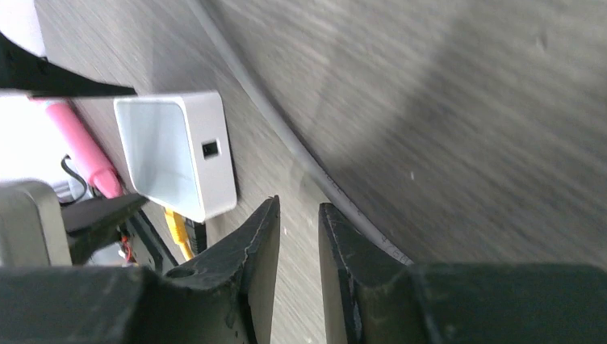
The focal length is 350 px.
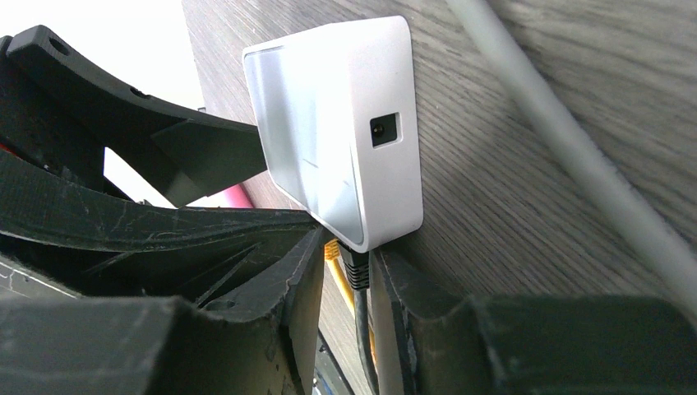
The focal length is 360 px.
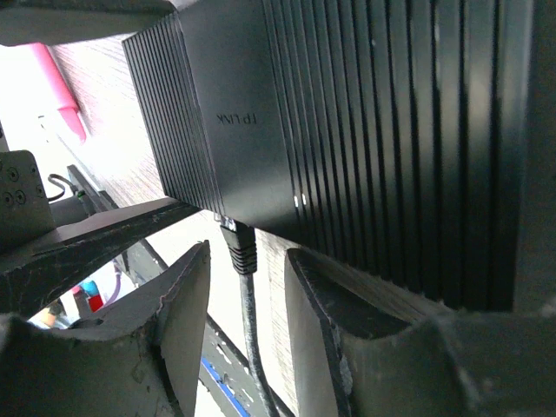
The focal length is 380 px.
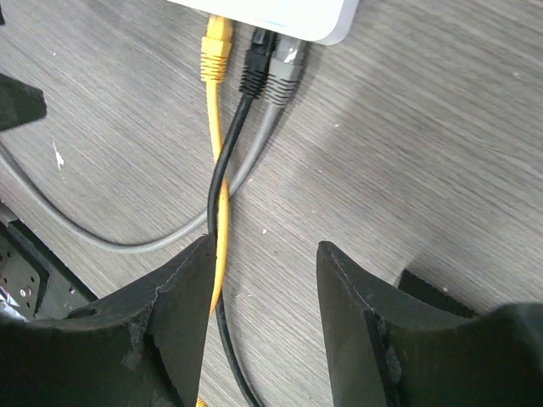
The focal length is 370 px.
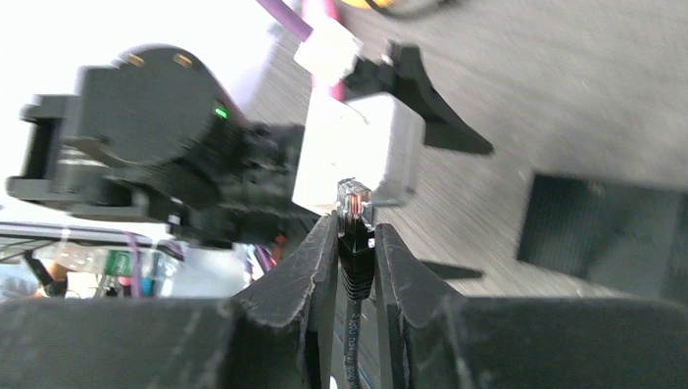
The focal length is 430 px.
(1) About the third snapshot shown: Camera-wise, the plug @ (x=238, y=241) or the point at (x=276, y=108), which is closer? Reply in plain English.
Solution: The point at (x=276, y=108), it seems.
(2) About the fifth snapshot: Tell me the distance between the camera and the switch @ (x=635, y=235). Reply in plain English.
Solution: It's 23.3 centimetres away.
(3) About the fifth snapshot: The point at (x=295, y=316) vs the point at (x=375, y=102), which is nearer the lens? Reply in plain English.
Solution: the point at (x=295, y=316)
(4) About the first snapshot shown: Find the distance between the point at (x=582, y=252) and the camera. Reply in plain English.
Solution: Estimated at 8.7 centimetres.
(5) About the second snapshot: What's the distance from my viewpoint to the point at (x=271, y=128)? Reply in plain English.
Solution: 15.6 centimetres from the camera.
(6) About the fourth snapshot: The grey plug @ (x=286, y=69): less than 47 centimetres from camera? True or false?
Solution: True.
